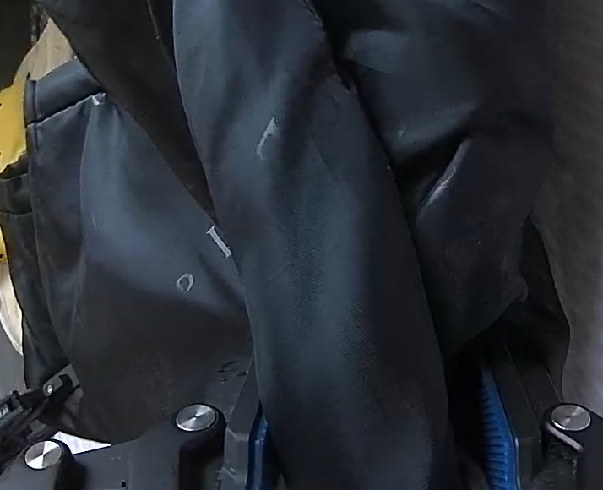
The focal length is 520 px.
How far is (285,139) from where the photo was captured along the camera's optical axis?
0.272 ft

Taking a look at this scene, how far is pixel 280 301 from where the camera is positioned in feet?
0.272

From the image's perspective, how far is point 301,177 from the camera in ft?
0.270

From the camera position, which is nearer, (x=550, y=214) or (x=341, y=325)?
(x=341, y=325)

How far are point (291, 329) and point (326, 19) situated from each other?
59mm

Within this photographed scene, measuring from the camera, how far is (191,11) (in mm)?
90

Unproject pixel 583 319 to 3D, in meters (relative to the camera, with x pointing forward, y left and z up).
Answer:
(0.138, -0.082, -0.024)

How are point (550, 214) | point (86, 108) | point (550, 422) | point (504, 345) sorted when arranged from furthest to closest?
point (86, 108) → point (550, 214) → point (504, 345) → point (550, 422)

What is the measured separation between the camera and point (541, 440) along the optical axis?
6.9cm

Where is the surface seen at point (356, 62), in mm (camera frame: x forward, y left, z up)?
(91, -10, 33)

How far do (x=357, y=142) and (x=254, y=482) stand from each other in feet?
0.180

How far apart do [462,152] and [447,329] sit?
0.100ft

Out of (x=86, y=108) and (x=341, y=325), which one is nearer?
(x=341, y=325)

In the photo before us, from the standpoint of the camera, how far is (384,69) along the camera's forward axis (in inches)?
3.47

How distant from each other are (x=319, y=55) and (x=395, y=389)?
2.22 inches

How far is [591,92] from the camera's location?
130 millimetres

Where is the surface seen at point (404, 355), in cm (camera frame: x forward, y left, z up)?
(7.8, -1.5, -1.7)

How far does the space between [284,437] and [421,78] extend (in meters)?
0.065

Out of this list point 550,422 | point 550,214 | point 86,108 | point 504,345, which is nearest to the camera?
point 550,422

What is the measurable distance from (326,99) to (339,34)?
0.062 ft

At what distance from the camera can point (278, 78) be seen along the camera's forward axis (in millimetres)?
85

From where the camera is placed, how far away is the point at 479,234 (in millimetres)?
85
